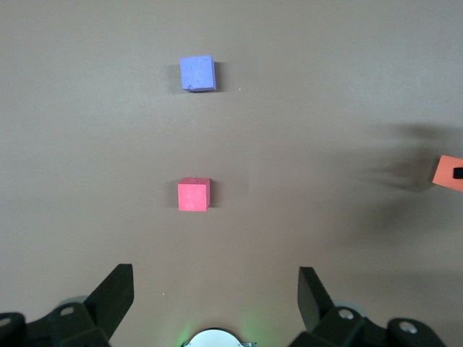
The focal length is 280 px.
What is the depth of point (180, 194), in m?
0.590
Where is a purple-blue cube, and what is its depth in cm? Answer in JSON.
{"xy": [197, 74], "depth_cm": 54.0}
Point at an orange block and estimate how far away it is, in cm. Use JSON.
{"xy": [448, 172], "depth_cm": 56.0}
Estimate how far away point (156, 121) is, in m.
0.617
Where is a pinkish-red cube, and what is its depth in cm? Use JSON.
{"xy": [194, 195], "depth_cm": 58.9}
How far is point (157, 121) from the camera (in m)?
0.617
